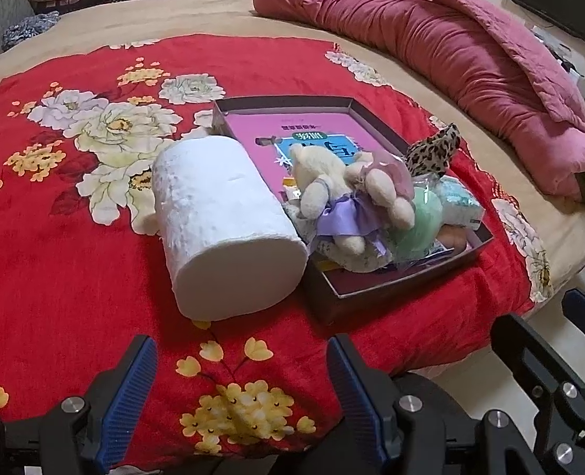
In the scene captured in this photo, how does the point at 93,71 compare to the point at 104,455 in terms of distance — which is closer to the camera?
the point at 104,455

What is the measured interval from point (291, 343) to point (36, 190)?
0.305 meters

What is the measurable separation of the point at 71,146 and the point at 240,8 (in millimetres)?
1183

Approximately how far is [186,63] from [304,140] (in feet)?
1.091

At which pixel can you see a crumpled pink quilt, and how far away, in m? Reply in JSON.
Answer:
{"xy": [458, 62], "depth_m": 0.650}

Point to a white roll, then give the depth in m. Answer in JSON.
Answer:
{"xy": [227, 225], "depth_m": 0.183}

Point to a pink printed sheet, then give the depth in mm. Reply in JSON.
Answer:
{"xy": [274, 135], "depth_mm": 392}

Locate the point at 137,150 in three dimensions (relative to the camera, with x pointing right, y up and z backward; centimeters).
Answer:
(-17.8, 10.5, -33.7)

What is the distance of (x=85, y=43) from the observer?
0.638 metres

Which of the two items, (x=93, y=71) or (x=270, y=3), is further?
(x=270, y=3)

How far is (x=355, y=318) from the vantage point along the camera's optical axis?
24.7 cm

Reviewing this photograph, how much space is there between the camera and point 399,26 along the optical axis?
791 millimetres

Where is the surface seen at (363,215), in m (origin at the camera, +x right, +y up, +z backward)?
(0.050, 0.015, -0.223)

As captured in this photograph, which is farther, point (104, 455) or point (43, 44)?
point (43, 44)

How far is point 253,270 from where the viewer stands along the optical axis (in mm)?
199

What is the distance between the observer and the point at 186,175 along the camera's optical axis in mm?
215

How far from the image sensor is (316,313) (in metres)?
0.240

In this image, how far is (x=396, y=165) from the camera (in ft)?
0.736

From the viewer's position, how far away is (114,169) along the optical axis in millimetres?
305

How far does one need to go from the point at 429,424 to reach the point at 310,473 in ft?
0.675

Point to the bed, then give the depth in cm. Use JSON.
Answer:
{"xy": [213, 18], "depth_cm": 91.8}
